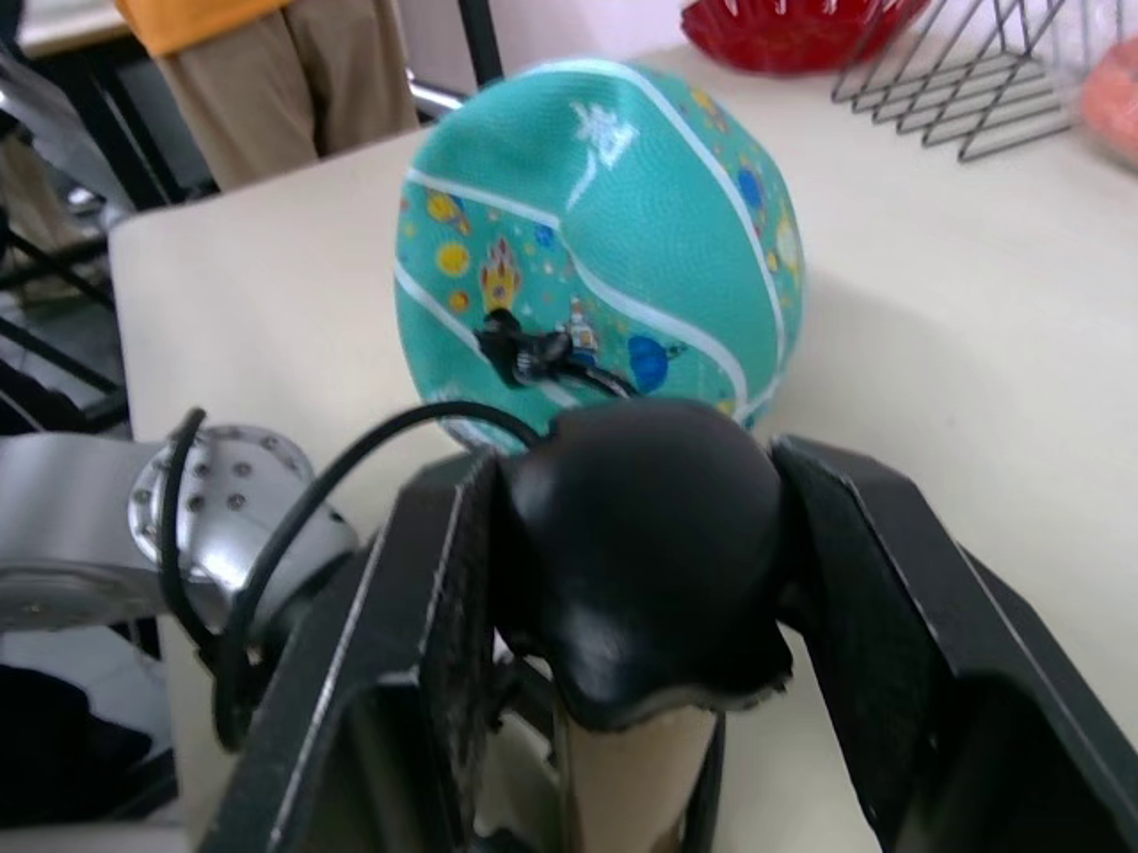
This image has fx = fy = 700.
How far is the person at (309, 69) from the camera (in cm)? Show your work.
Actual size ≈ 35.4 cm
Opposite edges: (172, 95), (403, 53)
Size in the image = √((403 − 172)² + (95 − 53)²) = 235 px
Depth = focal length × actual size / size in the image = 700 × 35.4 / 235 = 105.4 cm
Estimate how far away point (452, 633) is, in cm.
6.6
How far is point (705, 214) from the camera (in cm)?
22.4
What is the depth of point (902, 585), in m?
0.06
